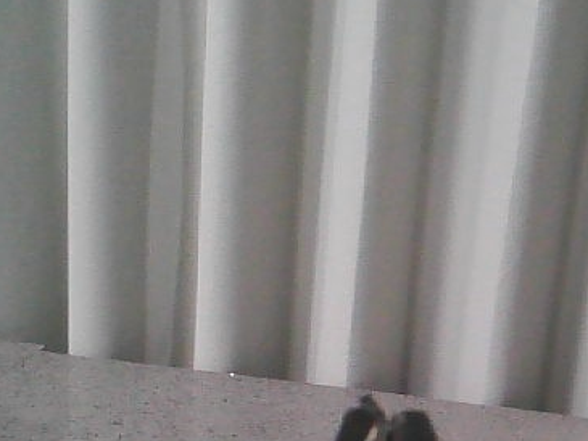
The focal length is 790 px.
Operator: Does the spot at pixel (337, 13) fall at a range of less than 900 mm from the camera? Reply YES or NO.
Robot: YES.
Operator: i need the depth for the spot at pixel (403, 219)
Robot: Somewhere near 693 mm.
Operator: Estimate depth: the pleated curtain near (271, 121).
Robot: Roughly 707 mm from the viewpoint.
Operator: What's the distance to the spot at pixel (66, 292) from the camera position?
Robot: Estimated at 803 mm.
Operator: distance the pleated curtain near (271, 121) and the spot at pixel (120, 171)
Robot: They're about 145 mm apart.
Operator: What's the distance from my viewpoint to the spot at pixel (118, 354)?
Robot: Somewhere near 774 mm.
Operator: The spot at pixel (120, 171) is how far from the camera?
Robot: It's about 737 mm away.
